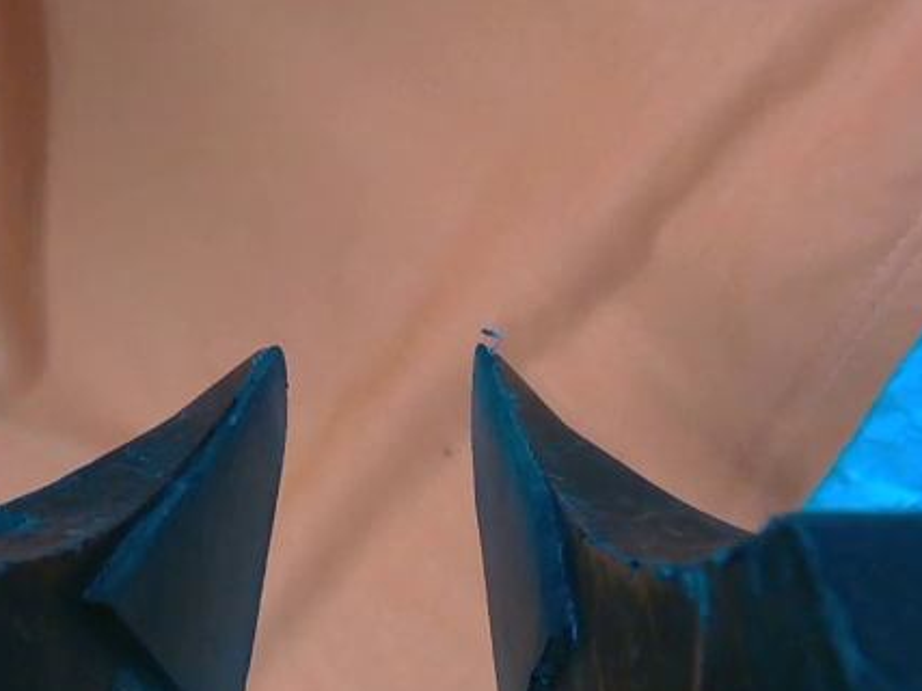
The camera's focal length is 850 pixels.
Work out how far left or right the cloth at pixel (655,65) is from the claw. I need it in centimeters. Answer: It's 6.9 centimeters to the right.
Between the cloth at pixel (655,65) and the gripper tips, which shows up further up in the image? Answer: The cloth at pixel (655,65) is further up in the image.
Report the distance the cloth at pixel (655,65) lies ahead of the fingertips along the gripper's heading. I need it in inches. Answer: Close to 3.9 inches.
